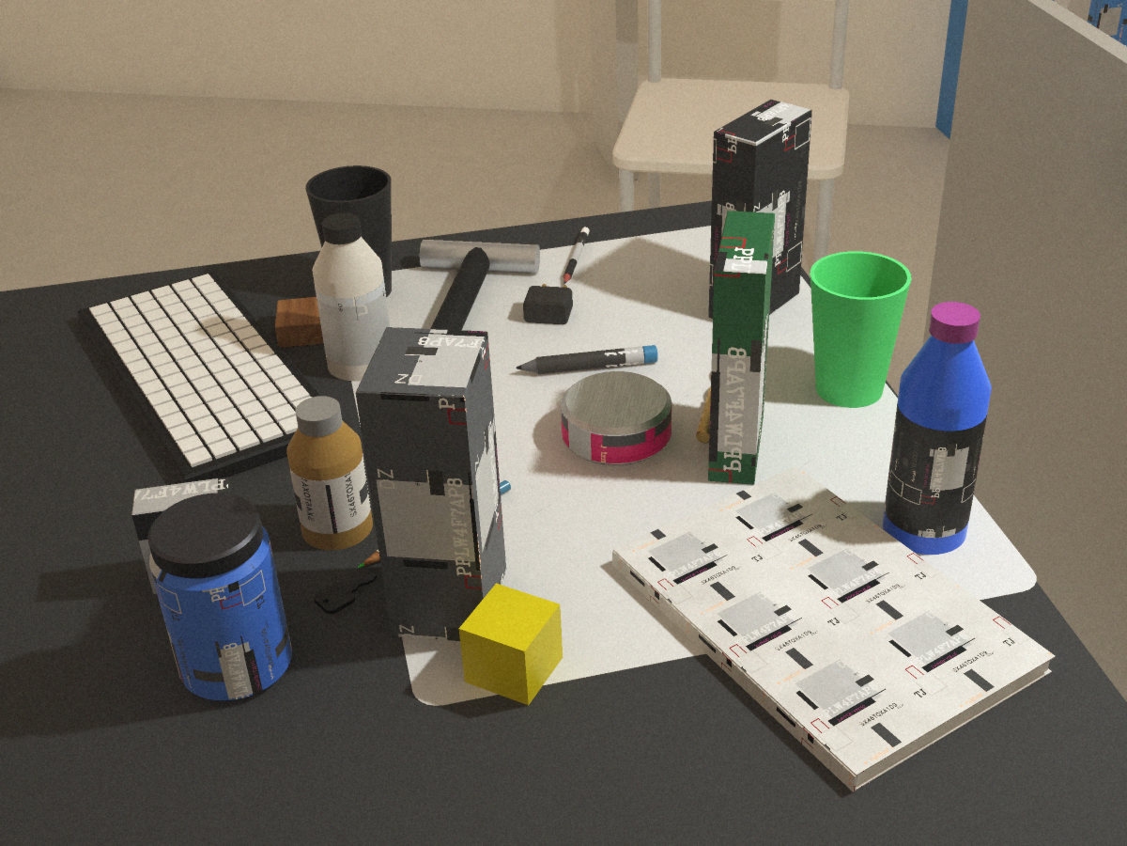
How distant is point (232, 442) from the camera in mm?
1059

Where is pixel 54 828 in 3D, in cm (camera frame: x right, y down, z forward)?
(-28.8, 22.9, 77.8)

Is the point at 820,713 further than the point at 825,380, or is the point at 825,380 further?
the point at 825,380

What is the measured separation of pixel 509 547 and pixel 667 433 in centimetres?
16.3

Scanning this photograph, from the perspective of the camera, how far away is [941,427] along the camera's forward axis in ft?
2.895

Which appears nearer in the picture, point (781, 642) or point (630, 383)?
point (781, 642)

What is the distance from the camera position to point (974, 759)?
79.5cm

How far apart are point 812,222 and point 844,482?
2.454 metres

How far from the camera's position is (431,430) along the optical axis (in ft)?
2.605

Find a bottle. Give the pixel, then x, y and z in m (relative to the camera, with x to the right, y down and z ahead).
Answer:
(349,297), at (-0.171, -0.100, 1.103)

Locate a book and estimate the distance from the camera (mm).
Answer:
(831, 623), 871 mm

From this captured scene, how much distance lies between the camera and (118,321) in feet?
3.977

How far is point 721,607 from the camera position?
0.886m

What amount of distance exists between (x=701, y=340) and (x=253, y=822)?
1.906ft

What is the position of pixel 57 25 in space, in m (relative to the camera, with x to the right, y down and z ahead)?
(-1.530, -1.200, 4.164)

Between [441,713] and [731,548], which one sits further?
[731,548]

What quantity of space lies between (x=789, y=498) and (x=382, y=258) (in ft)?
1.505

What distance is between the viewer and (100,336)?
119.8 cm

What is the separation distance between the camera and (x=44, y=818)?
0.784m
